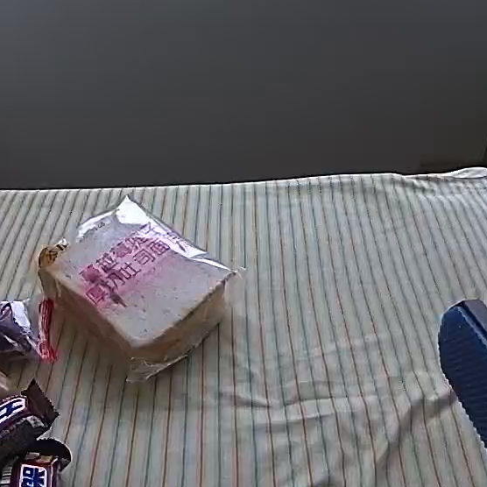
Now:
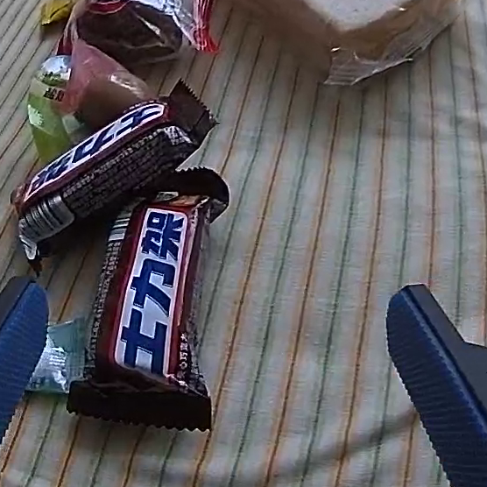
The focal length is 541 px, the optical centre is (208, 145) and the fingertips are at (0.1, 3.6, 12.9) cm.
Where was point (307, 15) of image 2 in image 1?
[113, 334]
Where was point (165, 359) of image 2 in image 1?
out of view
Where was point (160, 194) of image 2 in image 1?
[28, 455]
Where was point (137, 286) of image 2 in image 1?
out of view
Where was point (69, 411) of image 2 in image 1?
out of view
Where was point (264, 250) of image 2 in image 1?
out of view
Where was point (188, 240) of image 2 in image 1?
[49, 483]
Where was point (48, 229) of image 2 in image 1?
out of view
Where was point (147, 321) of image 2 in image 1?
out of view
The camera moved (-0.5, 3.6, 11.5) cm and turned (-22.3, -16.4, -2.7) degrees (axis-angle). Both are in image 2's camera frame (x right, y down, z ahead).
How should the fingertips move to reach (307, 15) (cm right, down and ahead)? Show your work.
In image 1: (113, 334)
Lens distortion: too large to triangulate
Depth by eye ~ 19.8 cm
Right of the camera ~ 3.7 cm
Down from the camera ~ -4.9 cm
From the fingertips = (right, down, depth) - fingertips = (3.7, -4.9, 19.8) - (0.1, 3.6, 12.9) = (3.6, -8.5, 6.9) cm
Between the fingers? no
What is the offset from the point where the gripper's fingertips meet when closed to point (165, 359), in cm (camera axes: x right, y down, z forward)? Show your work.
In image 1: out of view, so can't triangulate
Depth by eye ~ 12.9 cm
Right of the camera ~ -1.1 cm
Down from the camera ~ 5.4 cm
From the fingertips = (right, down, depth) - fingertips = (-1.1, 5.4, 12.9) - (0.1, 3.6, 12.9) = (-1.2, 1.8, 0.0) cm
Between the fingers? maybe
